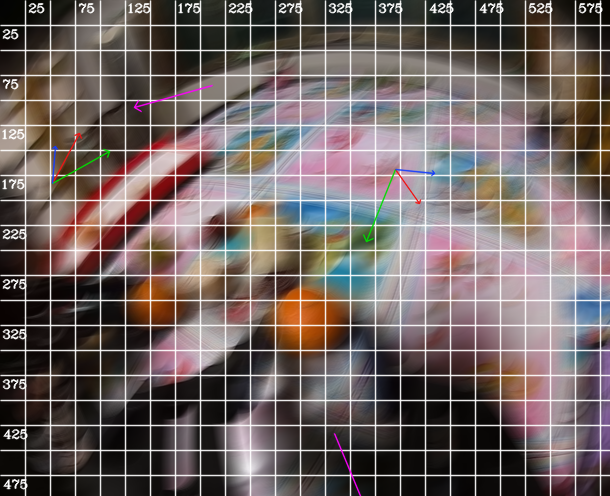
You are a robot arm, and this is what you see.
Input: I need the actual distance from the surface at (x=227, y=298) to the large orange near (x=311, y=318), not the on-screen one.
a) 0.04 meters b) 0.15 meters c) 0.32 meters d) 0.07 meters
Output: d
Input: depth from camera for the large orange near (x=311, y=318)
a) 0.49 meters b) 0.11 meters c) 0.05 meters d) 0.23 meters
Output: b
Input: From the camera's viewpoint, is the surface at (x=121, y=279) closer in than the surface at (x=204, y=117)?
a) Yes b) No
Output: a
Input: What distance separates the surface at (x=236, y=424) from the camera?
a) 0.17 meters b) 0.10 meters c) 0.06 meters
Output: b
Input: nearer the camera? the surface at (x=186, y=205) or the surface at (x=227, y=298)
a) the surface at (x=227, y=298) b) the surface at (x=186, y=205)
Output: a
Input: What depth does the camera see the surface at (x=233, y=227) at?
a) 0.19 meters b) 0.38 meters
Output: a
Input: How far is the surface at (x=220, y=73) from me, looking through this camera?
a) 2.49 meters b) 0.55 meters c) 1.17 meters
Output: c
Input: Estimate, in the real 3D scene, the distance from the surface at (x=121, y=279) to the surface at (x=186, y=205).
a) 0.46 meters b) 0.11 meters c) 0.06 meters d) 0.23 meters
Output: b
